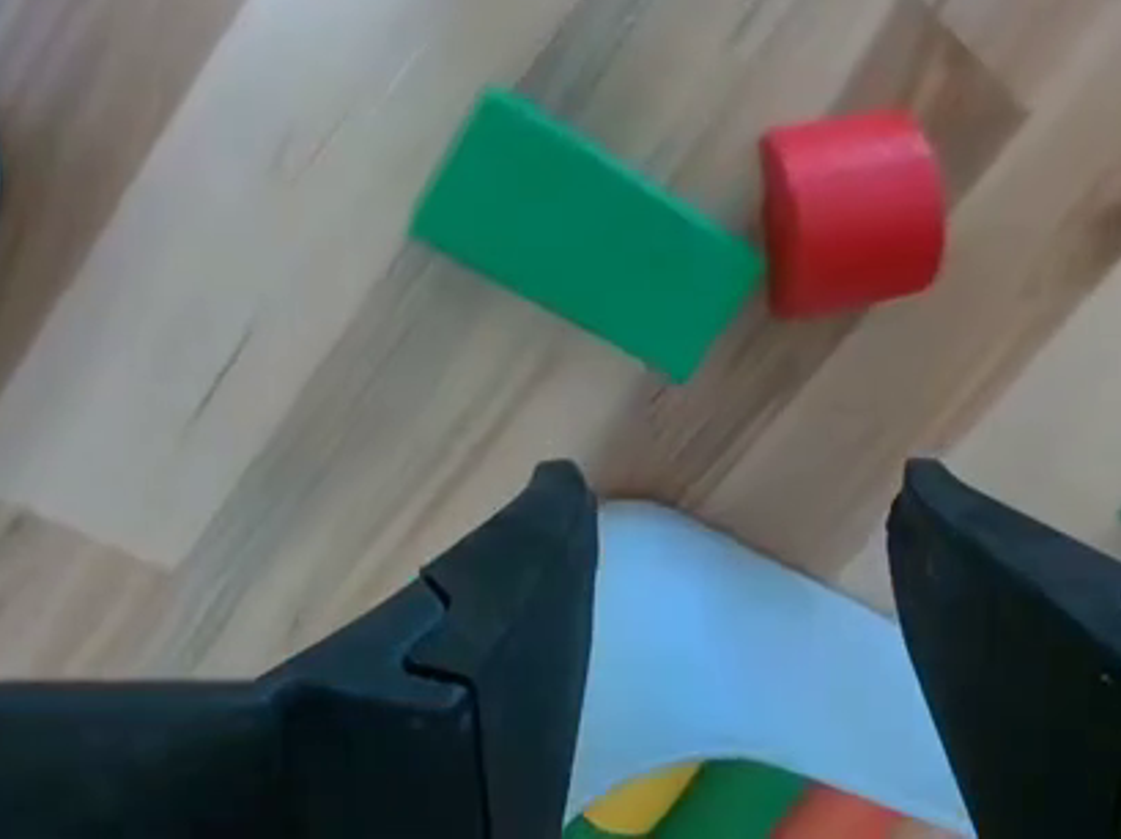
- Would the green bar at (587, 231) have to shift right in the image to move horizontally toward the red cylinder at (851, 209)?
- Yes.
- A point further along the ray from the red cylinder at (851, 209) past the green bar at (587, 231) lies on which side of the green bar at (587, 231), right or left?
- Left.
